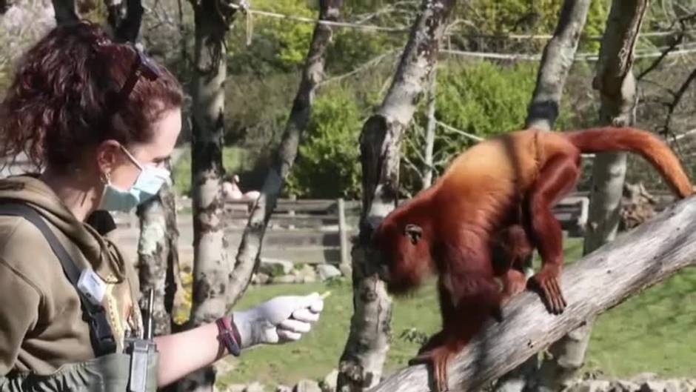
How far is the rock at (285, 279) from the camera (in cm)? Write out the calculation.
Endpoints: (272, 279), (296, 278)
Physical span ≈ 30.2 cm
Apparent span = √((296 - 272)² + (279 - 278)²) = 24 px
Focal length ≈ 1150 px
Distance from the camera = focal length · physical span / apparent span = 1150 · 30.2 / 24 = 1447.1 cm
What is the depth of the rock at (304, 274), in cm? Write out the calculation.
Endpoints: (293, 272), (315, 272)
Physical span ≈ 29.6 cm
Apparent span = 315 - 293 = 22 px
Distance from the camera = focal length · physical span / apparent span = 1150 · 29.6 / 22 = 1547.3 cm
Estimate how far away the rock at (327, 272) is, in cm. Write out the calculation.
Endpoints: (316, 272), (341, 272)
Physical span ≈ 32.8 cm
Apparent span = 341 - 316 = 25 px
Distance from the camera = focal length · physical span / apparent span = 1150 · 32.8 / 25 = 1508.8 cm
